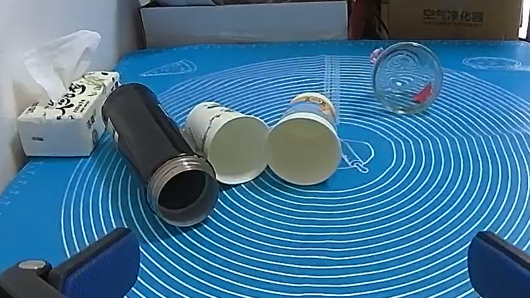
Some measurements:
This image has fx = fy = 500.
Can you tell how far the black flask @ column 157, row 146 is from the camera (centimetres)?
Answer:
Around 42.8 centimetres.
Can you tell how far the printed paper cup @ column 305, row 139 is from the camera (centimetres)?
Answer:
Around 45.9 centimetres.
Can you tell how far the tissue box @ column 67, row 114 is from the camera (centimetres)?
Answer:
Around 51.7 centimetres.
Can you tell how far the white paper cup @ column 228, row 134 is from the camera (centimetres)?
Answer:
Around 46.2 centimetres.
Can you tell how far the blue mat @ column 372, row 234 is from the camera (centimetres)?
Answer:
Around 40.9 centimetres.
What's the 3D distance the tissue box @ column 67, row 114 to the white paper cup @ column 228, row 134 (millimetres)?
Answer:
Best guess: 204 millimetres.
